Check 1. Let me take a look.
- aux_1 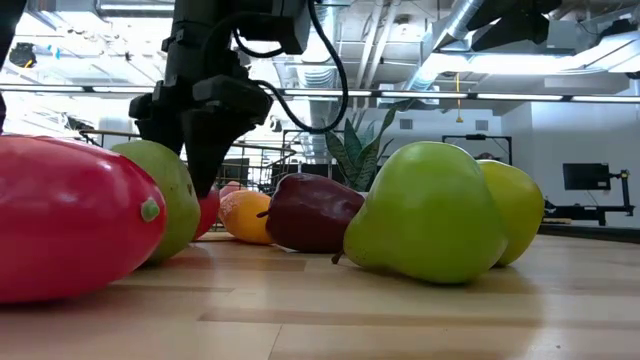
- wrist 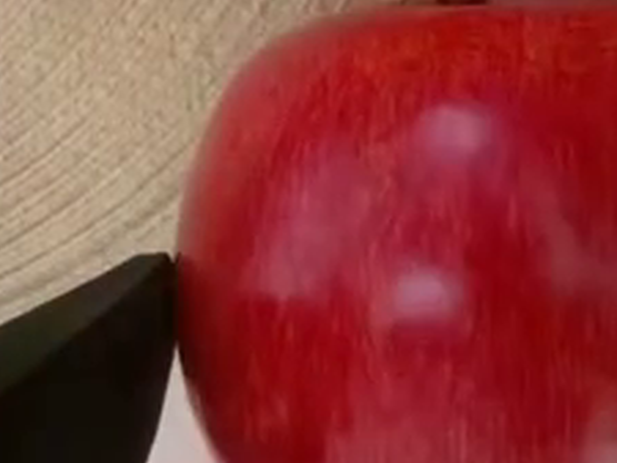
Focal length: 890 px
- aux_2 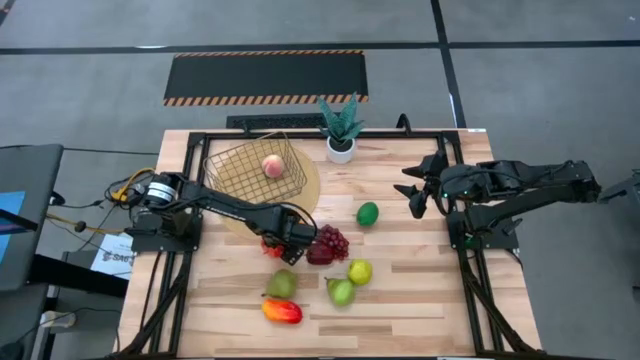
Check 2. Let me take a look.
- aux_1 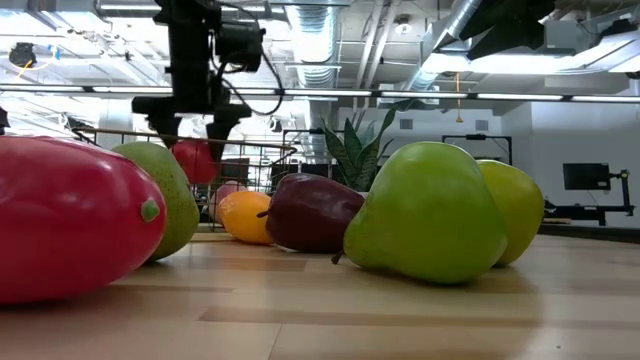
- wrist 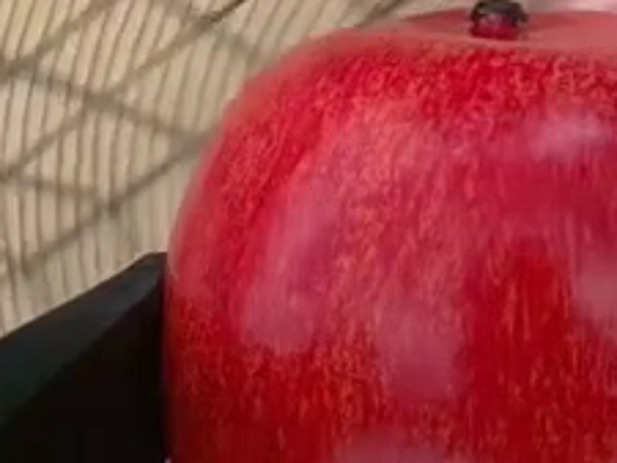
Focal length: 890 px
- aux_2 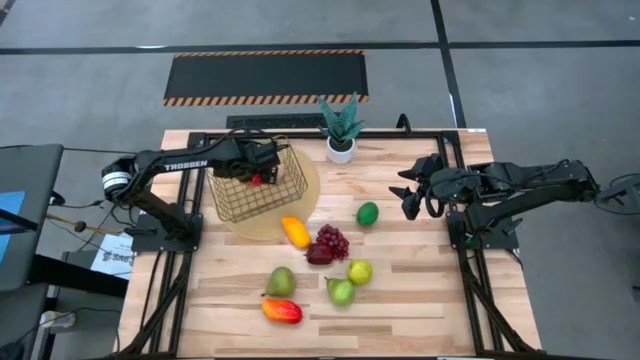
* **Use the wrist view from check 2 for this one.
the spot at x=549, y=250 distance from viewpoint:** 0.07 m
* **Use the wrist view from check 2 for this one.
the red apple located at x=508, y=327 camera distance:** 0.07 m
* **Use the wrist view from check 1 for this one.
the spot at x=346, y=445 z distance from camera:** 0.09 m
